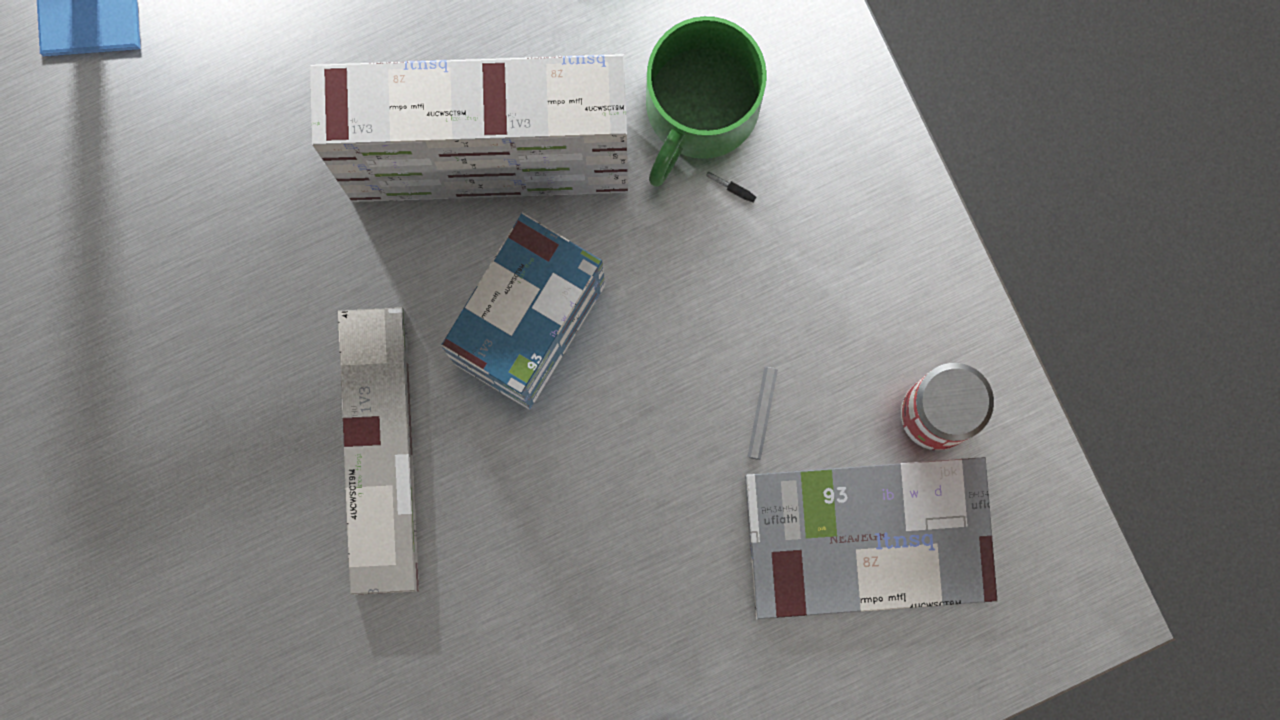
**What is the true 3D distance from the box seen at (x=378, y=451) to the plug seen at (x=733, y=188)? No need to be exact.**
About 0.3 metres.

**How far is pixel (x=1013, y=143) from me, looking through this camera? No need to be exact.**
I'd say 3.0 metres.

**Report the depth value at the plug seen at (x=733, y=188). No need to be exact.**
2.3 metres.

**The box seen at (x=378, y=451) is how far from the camera? No need to be exact.**
Depth: 2.3 metres.

**What is the distance between the camera and pixel (x=381, y=716)? No need to be exact.**
Roughly 2.3 metres from the viewpoint.

